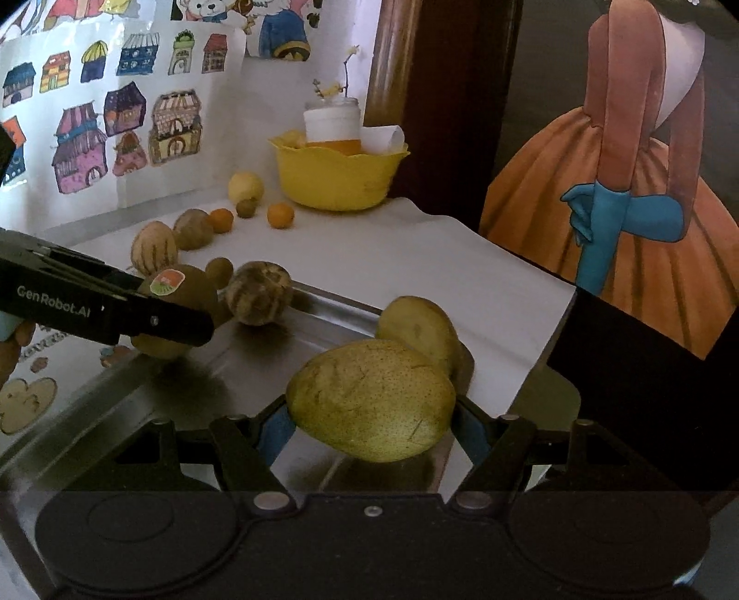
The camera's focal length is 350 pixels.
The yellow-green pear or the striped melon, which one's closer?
The yellow-green pear is in front.
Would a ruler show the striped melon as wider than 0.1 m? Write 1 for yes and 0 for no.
0
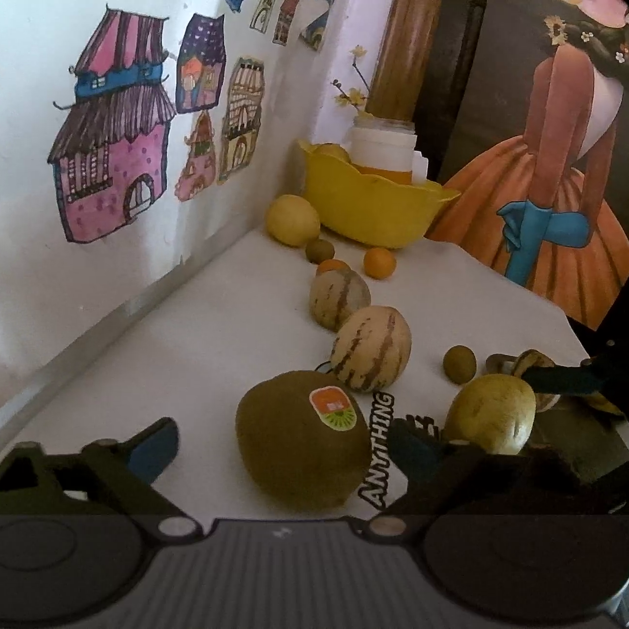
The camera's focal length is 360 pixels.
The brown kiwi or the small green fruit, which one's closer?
The brown kiwi is in front.
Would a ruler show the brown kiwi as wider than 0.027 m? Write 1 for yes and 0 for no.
1
